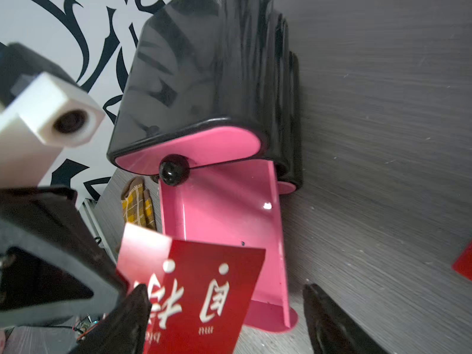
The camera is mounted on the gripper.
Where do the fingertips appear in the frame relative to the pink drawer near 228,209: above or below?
The fingertips appear below the pink drawer near 228,209 in the frame.
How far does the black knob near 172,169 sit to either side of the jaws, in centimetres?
Roughly 5.6 centimetres left for the black knob near 172,169.
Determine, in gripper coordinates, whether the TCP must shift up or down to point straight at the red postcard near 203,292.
To aim directly at the red postcard near 203,292, the end effector must shift, in its own frame, down.
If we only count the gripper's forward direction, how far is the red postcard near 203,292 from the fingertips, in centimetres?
Approx. 2.0 centimetres.
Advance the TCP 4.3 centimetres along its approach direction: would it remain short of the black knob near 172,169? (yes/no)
Yes.
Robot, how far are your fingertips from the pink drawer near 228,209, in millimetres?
Something like 167 millimetres.
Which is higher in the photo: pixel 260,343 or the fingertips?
In the photo, the fingertips appear higher than pixel 260,343.
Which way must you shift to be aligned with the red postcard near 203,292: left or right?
That's left.
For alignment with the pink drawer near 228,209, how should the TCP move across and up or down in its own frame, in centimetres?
Aligning the claw with the pink drawer near 228,209 in the gripper's frame takes 0.8 centimetres left and 6.2 centimetres down.
